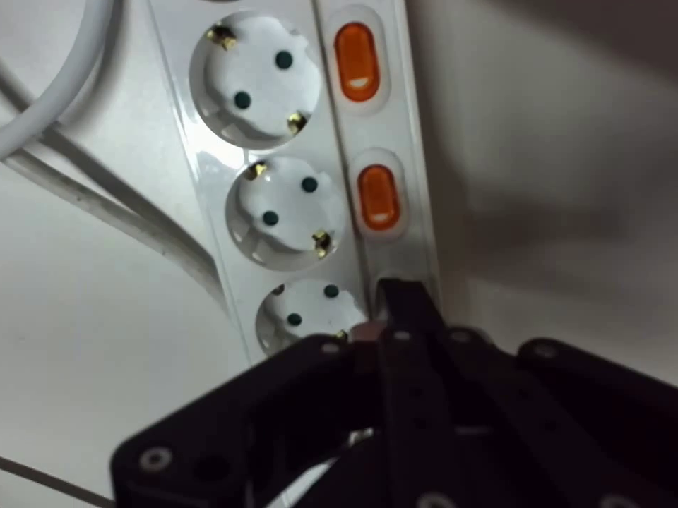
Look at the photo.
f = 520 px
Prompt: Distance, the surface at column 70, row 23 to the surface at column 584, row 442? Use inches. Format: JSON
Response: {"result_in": 8.0}

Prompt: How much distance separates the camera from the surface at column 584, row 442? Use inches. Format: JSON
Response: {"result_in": 3.4}

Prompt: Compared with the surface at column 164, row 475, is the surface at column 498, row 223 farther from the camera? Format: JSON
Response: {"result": true}

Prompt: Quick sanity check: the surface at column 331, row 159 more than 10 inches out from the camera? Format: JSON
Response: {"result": false}

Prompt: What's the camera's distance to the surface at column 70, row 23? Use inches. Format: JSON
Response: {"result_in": 7.2}

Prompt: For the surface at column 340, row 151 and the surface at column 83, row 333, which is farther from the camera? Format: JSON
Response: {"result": "surface at column 83, row 333"}

